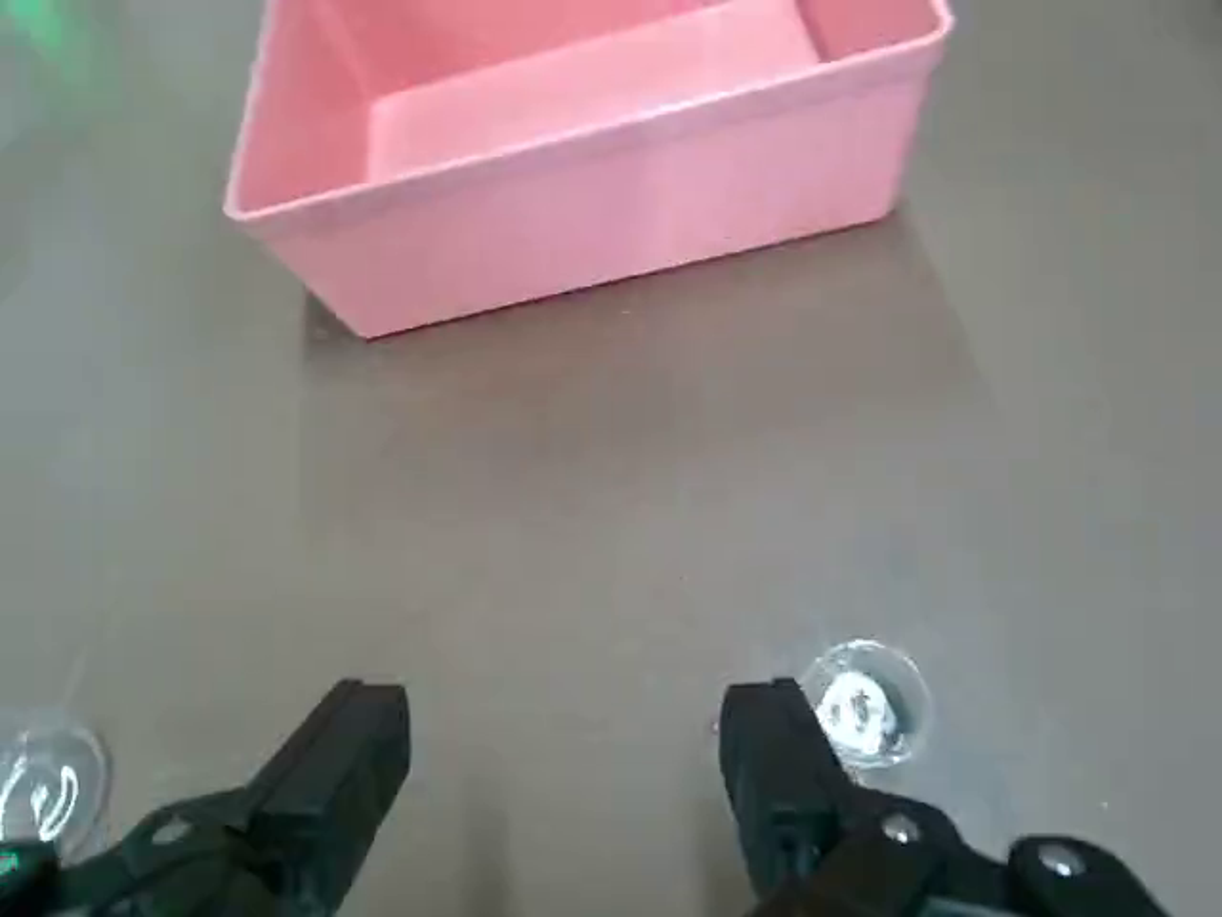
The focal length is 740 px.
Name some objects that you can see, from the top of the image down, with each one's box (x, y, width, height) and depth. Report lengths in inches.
1. pink plastic bin: [225, 0, 726, 338], 18.8 in
2. clear plastic cup: [800, 640, 134, 130], 10.9 in
3. clear plastic cup: [0, 709, 111, 155], 12.8 in

